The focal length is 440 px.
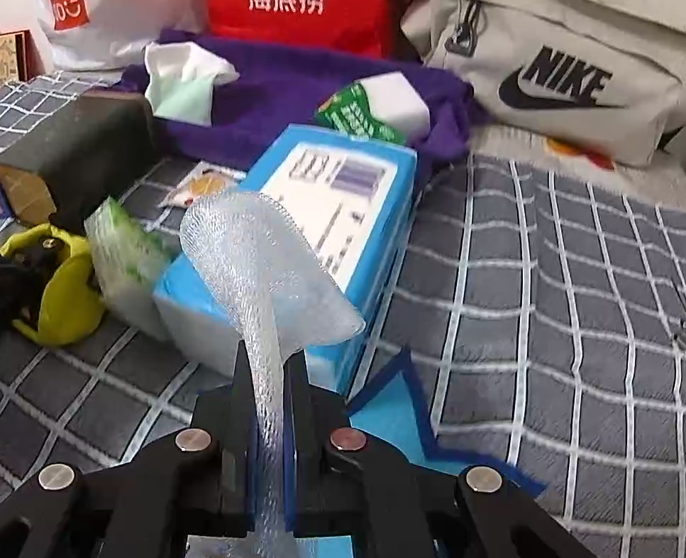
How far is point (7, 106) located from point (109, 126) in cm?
31.1

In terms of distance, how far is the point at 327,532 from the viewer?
0.067 m

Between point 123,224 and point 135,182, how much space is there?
127mm

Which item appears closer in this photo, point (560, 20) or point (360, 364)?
point (360, 364)

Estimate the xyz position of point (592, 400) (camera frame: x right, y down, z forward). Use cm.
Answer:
(14.4, 7.1, 21.4)

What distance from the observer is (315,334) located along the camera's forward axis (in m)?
0.127

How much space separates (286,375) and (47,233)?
240 mm

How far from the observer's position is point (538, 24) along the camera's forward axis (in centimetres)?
34.7

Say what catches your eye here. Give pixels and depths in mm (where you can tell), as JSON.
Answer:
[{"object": "clear mesh net", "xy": [255, 242]}, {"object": "pouch", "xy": [70, 299], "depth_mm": 211}]

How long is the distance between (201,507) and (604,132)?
478mm

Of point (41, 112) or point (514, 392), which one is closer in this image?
point (514, 392)

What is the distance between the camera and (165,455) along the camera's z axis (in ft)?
0.225

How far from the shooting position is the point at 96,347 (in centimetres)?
21.6

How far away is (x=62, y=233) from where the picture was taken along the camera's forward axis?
0.248 metres

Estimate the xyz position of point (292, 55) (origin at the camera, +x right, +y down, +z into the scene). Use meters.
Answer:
(-0.051, -0.252, 0.447)

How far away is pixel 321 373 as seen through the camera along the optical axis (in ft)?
0.574

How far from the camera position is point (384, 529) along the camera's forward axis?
57 millimetres

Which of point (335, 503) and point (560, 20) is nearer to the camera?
point (335, 503)
